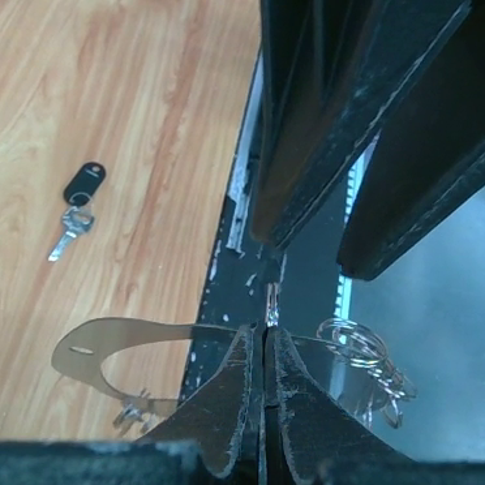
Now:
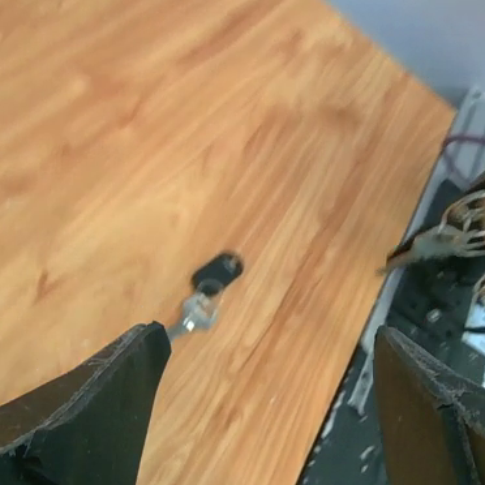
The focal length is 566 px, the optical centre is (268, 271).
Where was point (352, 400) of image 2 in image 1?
[230, 244]
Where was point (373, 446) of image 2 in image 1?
[255, 273]
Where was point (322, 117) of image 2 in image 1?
[145, 2]
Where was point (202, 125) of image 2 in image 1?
[32, 57]
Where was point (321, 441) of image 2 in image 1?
[209, 283]
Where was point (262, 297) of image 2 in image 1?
[130, 189]
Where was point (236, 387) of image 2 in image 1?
[127, 267]
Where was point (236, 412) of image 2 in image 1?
[132, 285]
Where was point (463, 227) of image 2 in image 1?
hidden
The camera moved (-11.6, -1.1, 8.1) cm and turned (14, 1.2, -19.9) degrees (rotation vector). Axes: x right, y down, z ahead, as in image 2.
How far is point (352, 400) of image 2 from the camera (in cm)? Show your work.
In image 1: (230, 244)
Lens distortion: small
With the camera's turn undone = (230, 244) rotated by (-14, -1.2, 19.9) degrees = (205, 367)
Disparity in x = 205 - 352 = -147 px
Pixels from centre = 205 - 268 = -63 px
Depth = (focal length * move right - pixels from centre * move ahead) / disparity = (566 * (-11.6) - (-63) * 8.1) / (-147) = (-6565.6 - (-510.3)) / (-147) = -6055.3 / (-147) = 41.2 cm
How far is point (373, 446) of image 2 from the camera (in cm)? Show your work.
In image 1: (255, 273)
Lens distortion: small
With the camera's turn undone = (255, 273) rotated by (-14, -1.2, 19.9) degrees = (218, 405)
Disparity in x = 218 - 373 = -155 px
Pixels from centre = 218 - 268 = -50 px
Depth = (focal length * move right - pixels from centre * move ahead) / disparity = (566 * (-11.6) - (-50) * 8.1) / (-155) = (-6565.6 - (-405)) / (-155) = -6160.6 / (-155) = 39.7 cm
